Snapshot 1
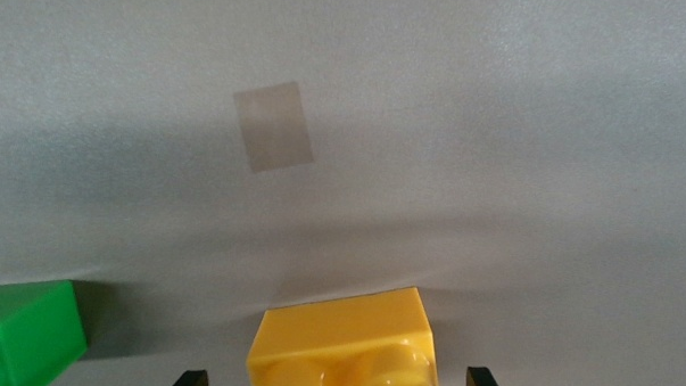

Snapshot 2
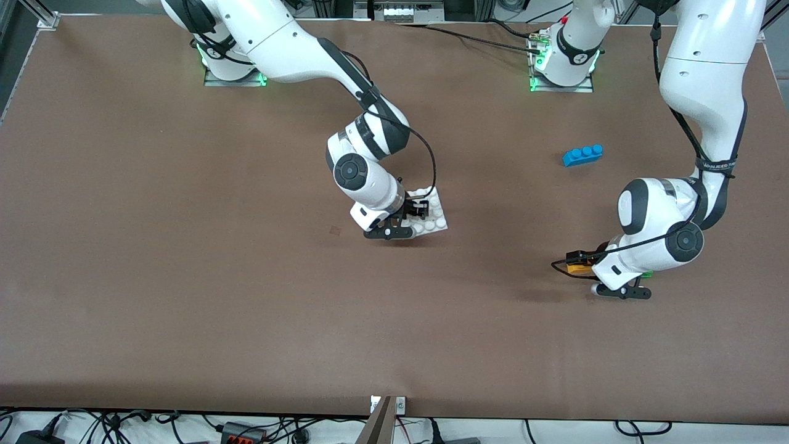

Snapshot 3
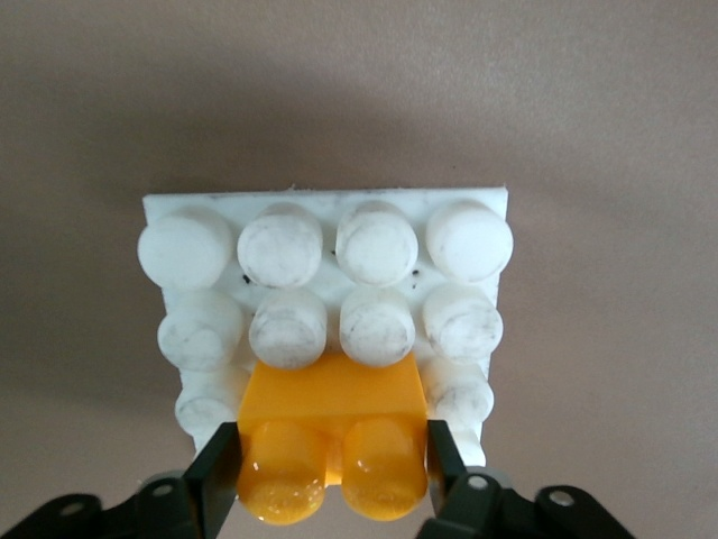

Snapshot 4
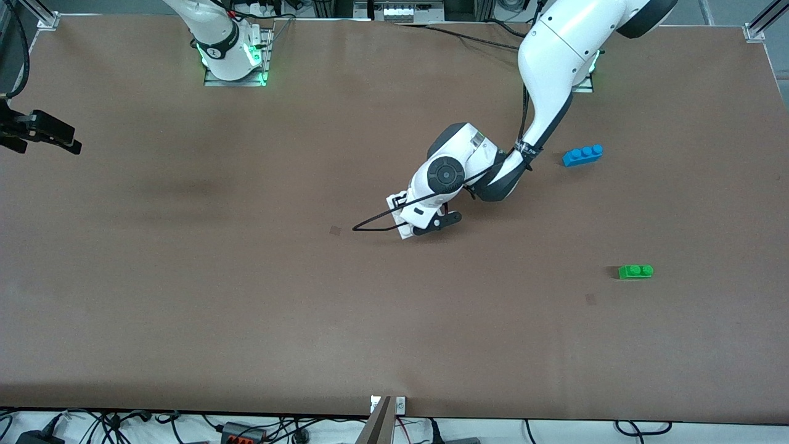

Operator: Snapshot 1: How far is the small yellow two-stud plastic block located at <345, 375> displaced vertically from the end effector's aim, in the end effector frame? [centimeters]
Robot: 0.7 cm up
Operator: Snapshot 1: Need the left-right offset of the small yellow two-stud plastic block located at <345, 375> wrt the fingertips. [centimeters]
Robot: 0.3 cm to the right
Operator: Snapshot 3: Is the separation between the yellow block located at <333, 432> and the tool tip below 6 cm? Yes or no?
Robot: yes
